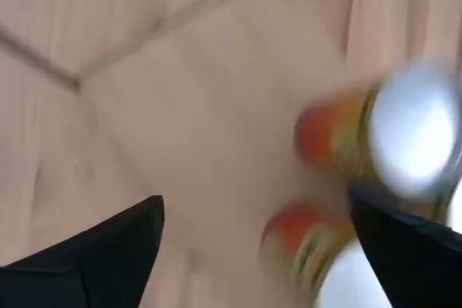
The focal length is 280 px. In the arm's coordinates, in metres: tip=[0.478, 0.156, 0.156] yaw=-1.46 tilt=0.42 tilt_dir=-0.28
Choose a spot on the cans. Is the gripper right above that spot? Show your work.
Cans: pixel (415, 131)
Spot straight below the gripper: (227, 184)
Gap right in the image ≈ 0.084 m
Gap up in the image ≈ 0.034 m
Image right, in the arm's axes = (cos(yaw), sin(yaw)) = (cos(-1.46), sin(-1.46)) = (0.111, -0.994)
Image up, in the arm's axes = (-sin(yaw), cos(yaw)) = (0.994, 0.111)
Move = gap right × image right + gap up × image up = 0.084 × (0.111, -0.994) + 0.034 × (0.994, 0.111) = (0.043, -0.080) m
New position = tip + move = (0.478, 0.156) + (0.043, -0.080) = (0.521, 0.076) m
Length of the move = √(0.043² + (-0.080)²) = 0.091 m
Lined up (within 0.02 m)? 0.091 ≥ 0.02, so no
